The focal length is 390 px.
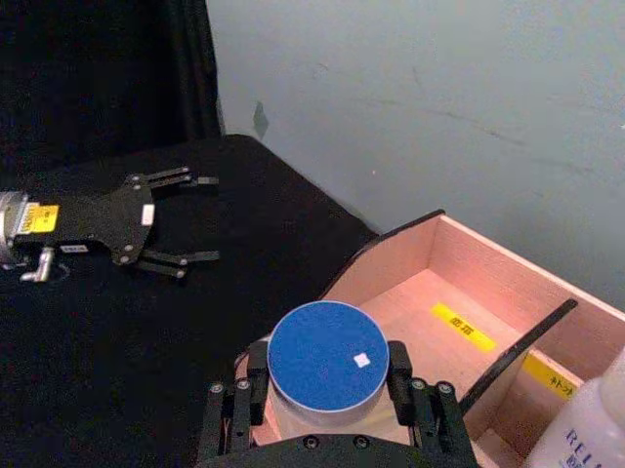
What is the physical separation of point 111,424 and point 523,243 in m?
0.379

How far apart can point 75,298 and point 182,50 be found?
590 mm

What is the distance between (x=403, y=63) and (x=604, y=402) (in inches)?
13.59

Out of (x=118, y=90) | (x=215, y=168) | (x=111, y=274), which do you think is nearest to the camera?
(x=111, y=274)

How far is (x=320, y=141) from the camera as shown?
1.906ft

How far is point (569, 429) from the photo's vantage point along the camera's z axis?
0.153 m

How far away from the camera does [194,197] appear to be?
23.58 inches

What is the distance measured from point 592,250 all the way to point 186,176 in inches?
13.16

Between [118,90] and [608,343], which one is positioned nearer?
[608,343]

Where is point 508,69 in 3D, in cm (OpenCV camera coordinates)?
(15.7, -13.1, 30.2)

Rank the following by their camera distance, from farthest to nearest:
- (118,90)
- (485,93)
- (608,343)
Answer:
(118,90) > (485,93) > (608,343)

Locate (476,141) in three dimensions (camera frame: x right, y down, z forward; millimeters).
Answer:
(151, -84, 348)

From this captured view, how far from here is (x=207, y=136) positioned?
0.920 m

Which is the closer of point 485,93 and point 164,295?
point 485,93

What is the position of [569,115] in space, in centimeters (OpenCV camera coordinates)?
(18.7, -8.6, 27.4)

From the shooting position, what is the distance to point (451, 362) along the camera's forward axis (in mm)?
253

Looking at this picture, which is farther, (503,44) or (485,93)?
(485,93)

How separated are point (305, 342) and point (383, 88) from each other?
1.175ft

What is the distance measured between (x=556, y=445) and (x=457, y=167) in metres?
0.269

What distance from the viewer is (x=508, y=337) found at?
0.268 meters

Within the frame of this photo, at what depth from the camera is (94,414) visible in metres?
0.311

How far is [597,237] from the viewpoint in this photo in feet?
0.934

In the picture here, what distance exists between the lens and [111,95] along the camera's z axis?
77.5cm
